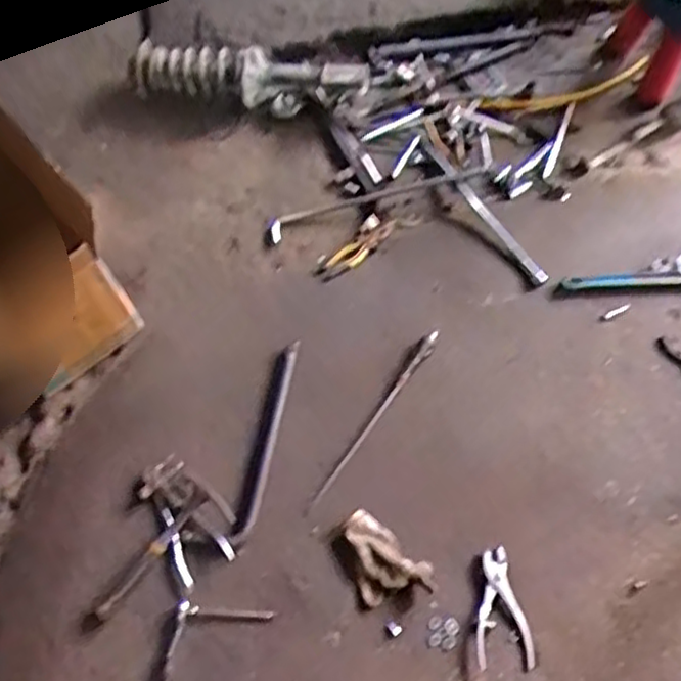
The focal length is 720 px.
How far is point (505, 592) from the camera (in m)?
1.262
